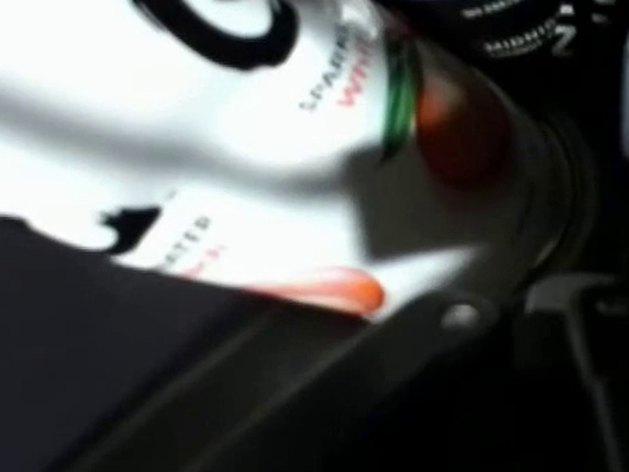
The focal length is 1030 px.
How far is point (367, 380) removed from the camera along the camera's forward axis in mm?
112

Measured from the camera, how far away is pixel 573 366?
11.6 cm

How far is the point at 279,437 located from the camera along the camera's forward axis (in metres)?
0.10

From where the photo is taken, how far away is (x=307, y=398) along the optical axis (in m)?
0.11

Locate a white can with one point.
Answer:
(132, 34)

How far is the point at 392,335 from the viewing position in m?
0.12
